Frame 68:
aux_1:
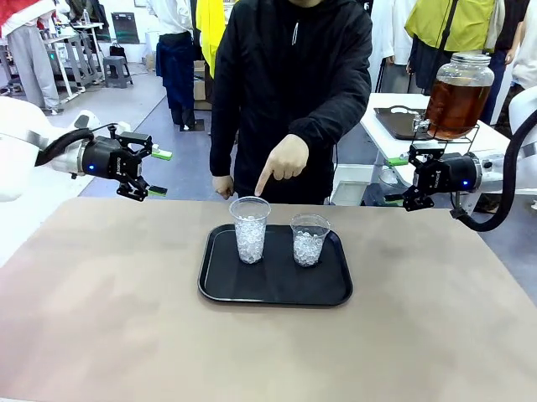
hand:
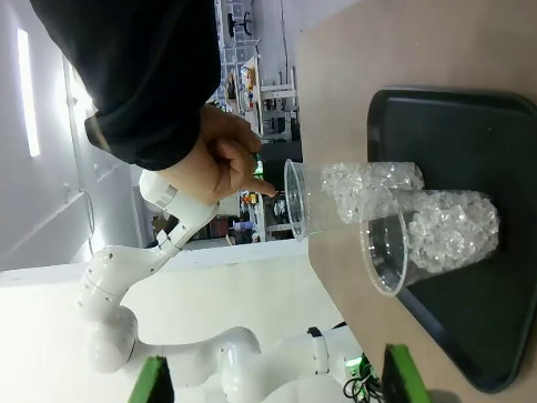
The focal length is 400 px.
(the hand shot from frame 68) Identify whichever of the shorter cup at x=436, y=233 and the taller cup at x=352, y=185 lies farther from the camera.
taller cup
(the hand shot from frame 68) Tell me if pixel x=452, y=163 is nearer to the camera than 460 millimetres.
Yes
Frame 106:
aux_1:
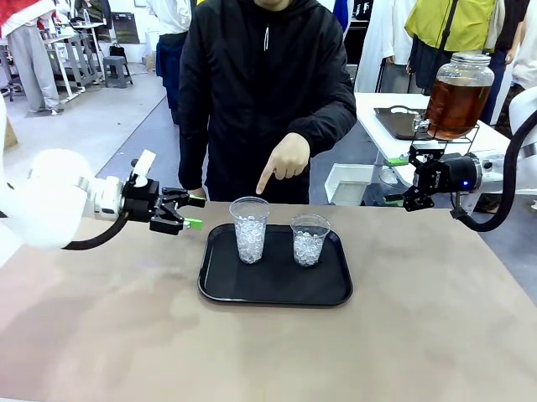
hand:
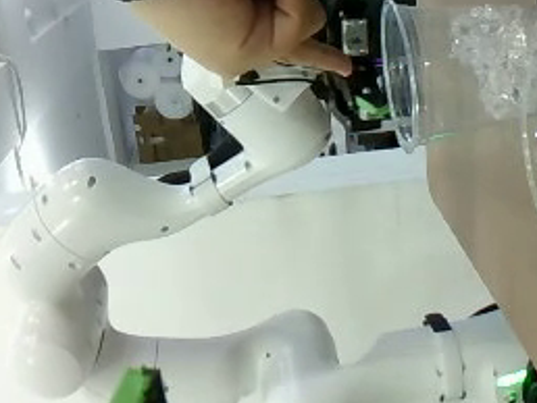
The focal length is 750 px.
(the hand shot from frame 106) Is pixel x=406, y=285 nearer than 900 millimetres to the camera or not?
No
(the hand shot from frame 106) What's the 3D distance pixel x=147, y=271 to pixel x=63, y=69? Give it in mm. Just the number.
3520
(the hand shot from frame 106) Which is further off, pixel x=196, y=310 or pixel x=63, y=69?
pixel x=63, y=69
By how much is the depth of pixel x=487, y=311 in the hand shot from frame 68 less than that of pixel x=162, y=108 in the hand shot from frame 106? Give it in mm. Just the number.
6277
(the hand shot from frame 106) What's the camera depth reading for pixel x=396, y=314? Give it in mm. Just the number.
2075
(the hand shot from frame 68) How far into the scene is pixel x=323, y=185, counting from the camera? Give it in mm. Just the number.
458
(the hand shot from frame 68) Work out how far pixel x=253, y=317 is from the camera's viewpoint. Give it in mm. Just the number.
1969
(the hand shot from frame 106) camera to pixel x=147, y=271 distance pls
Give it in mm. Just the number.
1981
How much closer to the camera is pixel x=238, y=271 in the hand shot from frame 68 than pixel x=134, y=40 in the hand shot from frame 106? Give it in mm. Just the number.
4302
